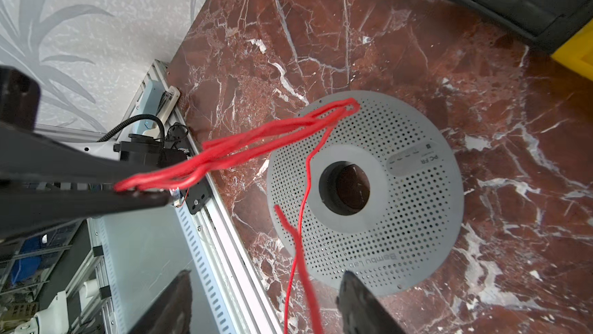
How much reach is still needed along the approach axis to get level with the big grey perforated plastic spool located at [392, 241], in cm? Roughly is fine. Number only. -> 10
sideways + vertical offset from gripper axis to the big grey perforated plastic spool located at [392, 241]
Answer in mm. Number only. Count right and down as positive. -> (126, 85)
